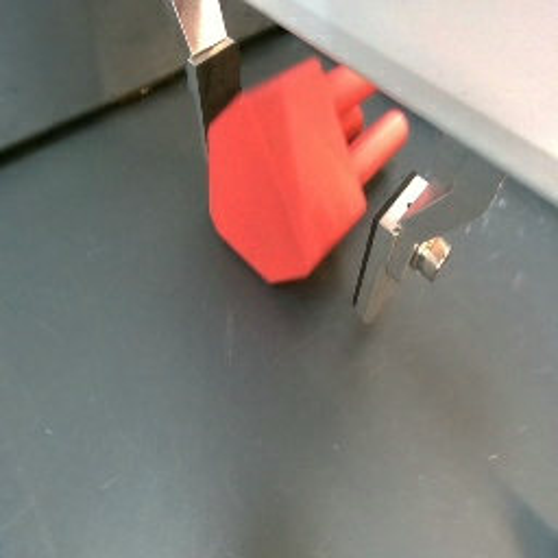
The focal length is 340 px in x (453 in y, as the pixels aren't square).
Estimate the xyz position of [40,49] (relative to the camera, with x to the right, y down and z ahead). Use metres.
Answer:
(-0.122, -0.090, 0.176)

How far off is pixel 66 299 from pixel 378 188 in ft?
0.508

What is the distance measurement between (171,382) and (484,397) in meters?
0.117

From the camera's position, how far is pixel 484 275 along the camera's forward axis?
0.517 ft

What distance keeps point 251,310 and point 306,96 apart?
0.216ft

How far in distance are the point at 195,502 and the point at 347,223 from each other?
9.3cm

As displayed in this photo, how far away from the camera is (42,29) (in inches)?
6.95

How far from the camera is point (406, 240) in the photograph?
0.109 m

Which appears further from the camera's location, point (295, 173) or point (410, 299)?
point (410, 299)

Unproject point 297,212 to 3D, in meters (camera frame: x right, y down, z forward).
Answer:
(0.009, -0.018, 0.120)

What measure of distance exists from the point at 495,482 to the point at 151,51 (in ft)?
0.774

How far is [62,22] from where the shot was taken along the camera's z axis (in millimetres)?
181

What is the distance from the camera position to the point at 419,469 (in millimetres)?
113

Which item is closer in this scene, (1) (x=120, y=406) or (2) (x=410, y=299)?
(1) (x=120, y=406)

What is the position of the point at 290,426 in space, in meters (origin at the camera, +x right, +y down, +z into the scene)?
(0.006, 0.038, 0.118)

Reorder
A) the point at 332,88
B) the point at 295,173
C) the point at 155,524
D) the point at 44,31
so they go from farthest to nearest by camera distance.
the point at 44,31 → the point at 332,88 → the point at 295,173 → the point at 155,524

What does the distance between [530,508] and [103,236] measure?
182 mm

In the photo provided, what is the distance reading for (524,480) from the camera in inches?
4.45

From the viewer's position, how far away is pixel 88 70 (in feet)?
0.620

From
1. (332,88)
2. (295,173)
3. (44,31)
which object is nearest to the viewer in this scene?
(295,173)

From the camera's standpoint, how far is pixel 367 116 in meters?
0.219

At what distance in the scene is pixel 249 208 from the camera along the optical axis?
132mm

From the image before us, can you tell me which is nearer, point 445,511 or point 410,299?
point 445,511
